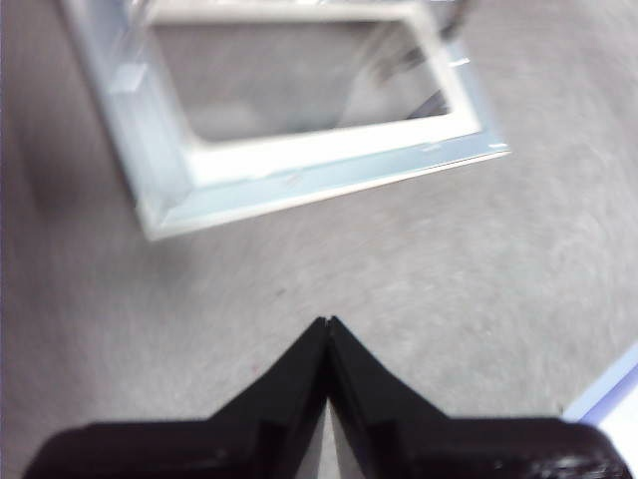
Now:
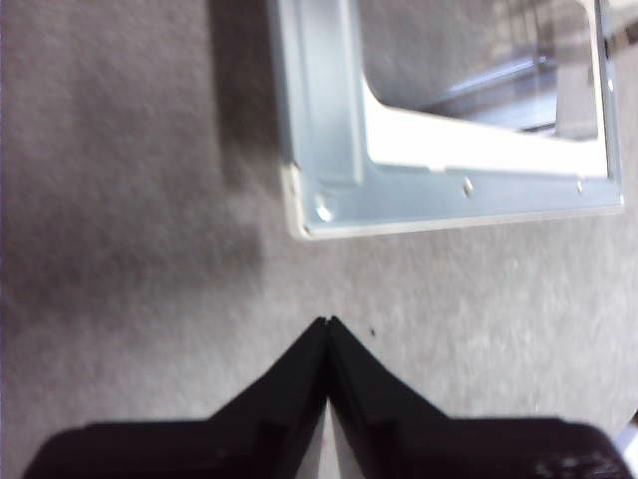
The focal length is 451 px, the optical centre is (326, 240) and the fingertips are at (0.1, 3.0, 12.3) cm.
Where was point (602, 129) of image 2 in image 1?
[460, 98]
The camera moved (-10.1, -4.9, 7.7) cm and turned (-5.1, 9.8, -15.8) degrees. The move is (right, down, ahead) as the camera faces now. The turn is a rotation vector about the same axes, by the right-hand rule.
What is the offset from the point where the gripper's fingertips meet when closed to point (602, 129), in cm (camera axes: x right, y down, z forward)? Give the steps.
Match in image 1: (460, 98)
Lens distortion: small
Corrected for the turn = (460, 98) rotated by (5.1, -9.8, 15.8) degrees = (421, 91)
Disparity in x = 421 − 602 = -181 px
Pixels from centre = 421 − 326 = 95 px
Depth = (focal length × move right − pixels from centre × move ahead) ÷ disparity = (451 × (-10.1) − 95 × 7.7) ÷ (-181) = (-4555.1 − 731.5) ÷ (-181) = -5286.6 ÷ (-181) = 29.2 cm
Right of the camera ≈ 17.7 cm
Down from the camera ≈ -7.1 cm
From the fingertips = (right, down, depth) − fingertips = (17.7, -7.1, 29.2) − (0.1, 3.0, 12.3) = (17.6, -10.1, 16.9) cm
Between the fingers? no
